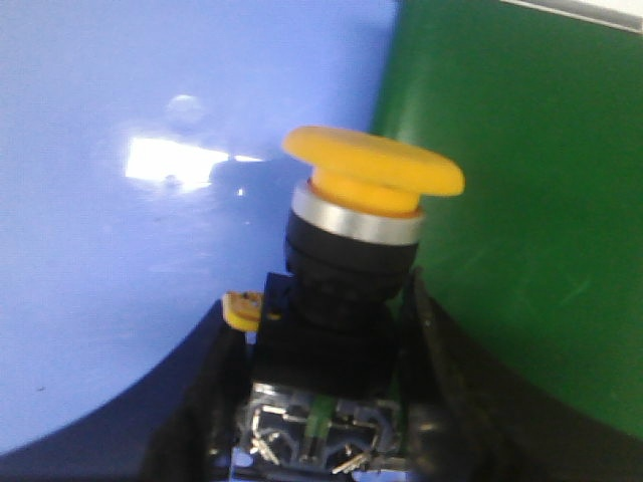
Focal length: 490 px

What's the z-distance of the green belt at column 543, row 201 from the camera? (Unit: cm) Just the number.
16.2
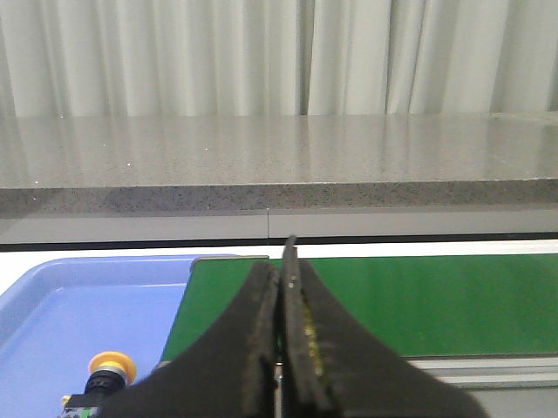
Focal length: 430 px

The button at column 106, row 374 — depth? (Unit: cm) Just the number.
33.9
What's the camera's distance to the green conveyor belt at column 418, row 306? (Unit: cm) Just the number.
35.8
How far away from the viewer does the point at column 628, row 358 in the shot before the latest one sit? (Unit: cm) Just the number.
17.0
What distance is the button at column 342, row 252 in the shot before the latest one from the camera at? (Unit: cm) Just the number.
9.9
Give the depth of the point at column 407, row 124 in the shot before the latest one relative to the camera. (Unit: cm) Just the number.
15.6
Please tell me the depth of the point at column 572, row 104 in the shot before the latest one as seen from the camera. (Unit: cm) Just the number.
16.0
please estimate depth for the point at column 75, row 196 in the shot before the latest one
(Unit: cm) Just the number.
20.9
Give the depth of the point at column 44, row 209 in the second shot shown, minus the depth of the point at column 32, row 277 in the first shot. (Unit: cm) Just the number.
38.9
